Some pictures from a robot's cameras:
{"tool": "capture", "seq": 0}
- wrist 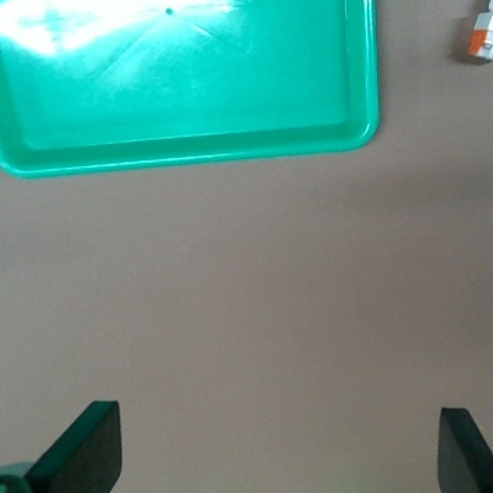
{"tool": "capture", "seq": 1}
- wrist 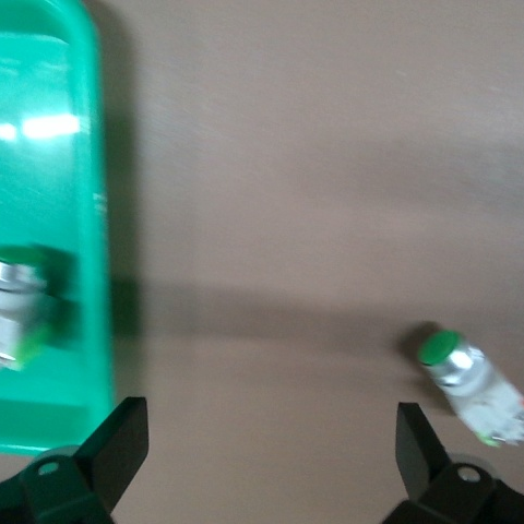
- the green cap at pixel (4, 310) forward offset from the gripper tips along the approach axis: 5 cm
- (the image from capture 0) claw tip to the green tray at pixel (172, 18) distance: 39 cm
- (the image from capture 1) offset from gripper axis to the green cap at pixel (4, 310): 14 cm left, 4 cm up
